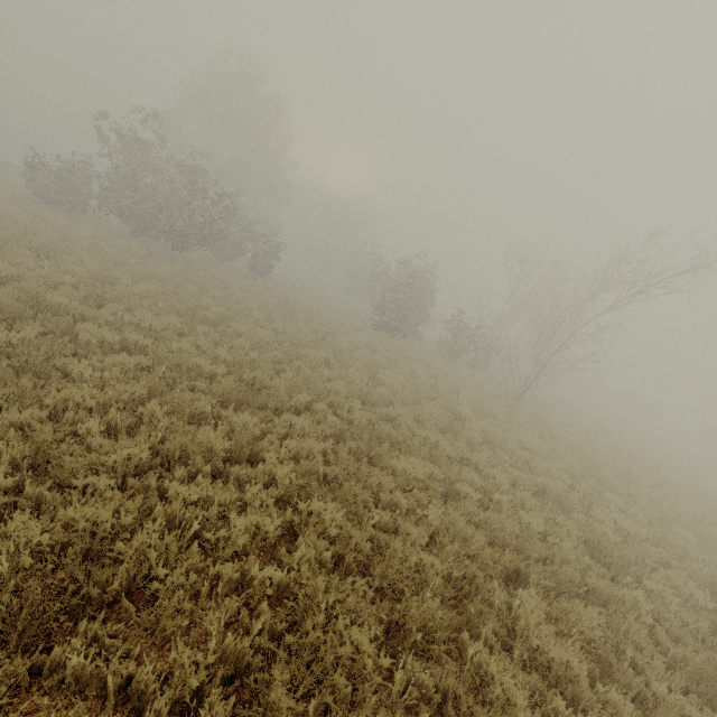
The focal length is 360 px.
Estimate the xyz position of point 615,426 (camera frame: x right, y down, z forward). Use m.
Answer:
(18.74, 4.94, 26.12)

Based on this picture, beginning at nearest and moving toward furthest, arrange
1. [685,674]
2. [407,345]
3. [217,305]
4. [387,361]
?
[685,674]
[217,305]
[387,361]
[407,345]

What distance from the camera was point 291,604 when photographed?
12.4 feet

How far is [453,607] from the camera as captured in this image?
5039 millimetres

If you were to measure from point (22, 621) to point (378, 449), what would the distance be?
5898mm

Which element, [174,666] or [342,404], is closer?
[174,666]

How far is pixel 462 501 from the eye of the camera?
7.25 m

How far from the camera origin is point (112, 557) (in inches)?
153

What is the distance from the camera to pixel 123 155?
2194 cm

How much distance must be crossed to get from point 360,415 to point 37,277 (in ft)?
32.9

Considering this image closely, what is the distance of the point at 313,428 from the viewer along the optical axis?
7.70 metres

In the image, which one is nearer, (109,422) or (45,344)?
(109,422)

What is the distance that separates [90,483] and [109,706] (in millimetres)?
2289

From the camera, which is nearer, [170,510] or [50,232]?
[170,510]

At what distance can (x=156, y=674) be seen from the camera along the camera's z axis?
3078 millimetres

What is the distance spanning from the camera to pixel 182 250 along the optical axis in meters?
21.9

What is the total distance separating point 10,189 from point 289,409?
89.6ft

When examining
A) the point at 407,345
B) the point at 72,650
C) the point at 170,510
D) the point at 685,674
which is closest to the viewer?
the point at 72,650

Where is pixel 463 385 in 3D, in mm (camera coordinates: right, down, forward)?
(5218, 1367, 17859)

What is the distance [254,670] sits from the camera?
321 cm

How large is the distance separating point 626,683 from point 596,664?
65cm

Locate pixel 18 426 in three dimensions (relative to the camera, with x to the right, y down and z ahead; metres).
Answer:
(-4.55, 0.91, 4.80)
